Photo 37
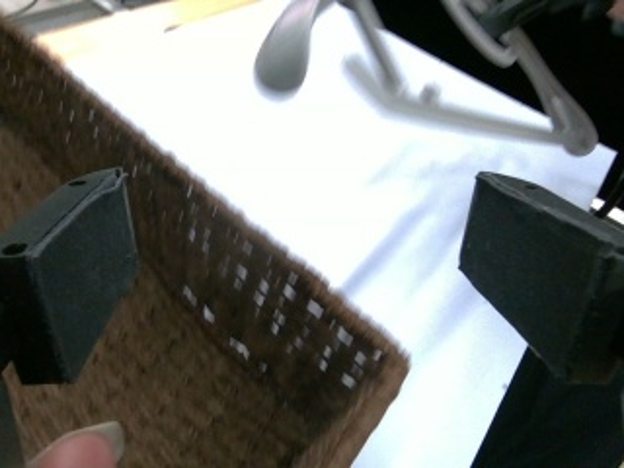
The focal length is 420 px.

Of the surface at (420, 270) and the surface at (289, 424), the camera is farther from the surface at (420, 270).
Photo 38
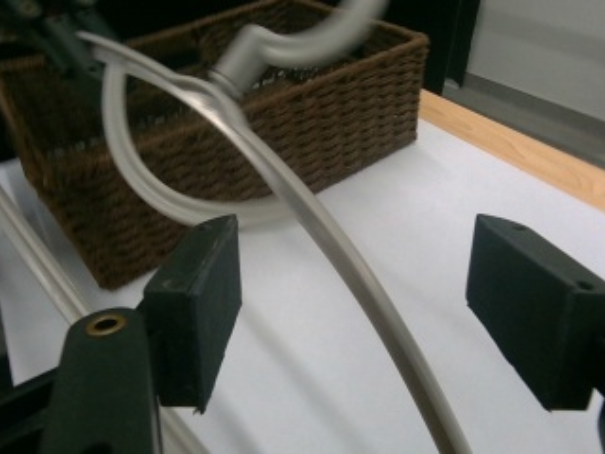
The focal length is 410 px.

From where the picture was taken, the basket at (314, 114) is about 38.0 centimeters away.
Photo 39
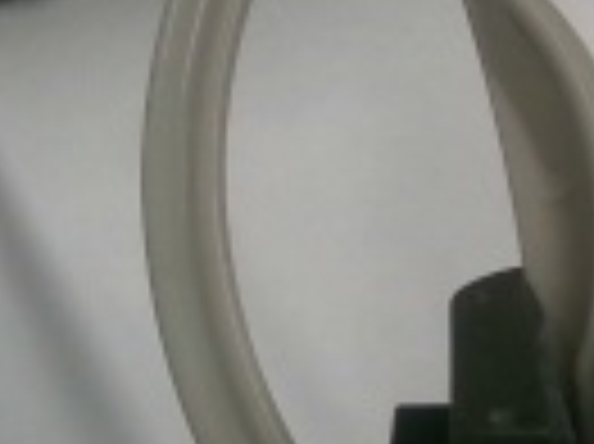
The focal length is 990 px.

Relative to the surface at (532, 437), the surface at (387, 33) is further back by 26.7 centimeters.
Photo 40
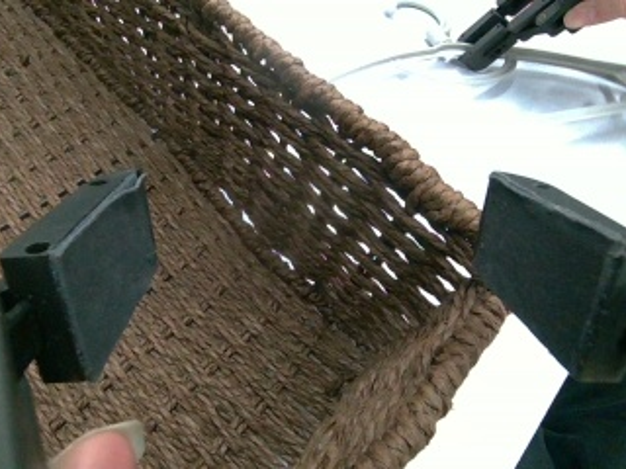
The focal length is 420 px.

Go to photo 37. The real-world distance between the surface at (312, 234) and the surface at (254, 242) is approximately 16.6 centimeters.
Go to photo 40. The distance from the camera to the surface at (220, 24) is 15.4 centimeters.
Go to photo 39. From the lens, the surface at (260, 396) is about 10.1 centimeters away.
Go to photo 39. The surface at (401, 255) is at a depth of 29.5 centimeters.
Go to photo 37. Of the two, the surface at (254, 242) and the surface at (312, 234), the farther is the surface at (312, 234).
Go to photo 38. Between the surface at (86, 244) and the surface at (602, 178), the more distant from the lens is the surface at (602, 178).
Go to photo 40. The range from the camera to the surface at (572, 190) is 32.3 centimeters.
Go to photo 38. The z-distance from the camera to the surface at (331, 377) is 29.0 centimeters.
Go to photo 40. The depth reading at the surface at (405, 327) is 17.6 centimeters.
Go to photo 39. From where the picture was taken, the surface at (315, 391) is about 27.2 centimeters away.
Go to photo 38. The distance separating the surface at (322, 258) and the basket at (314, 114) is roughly 13.3 centimeters.
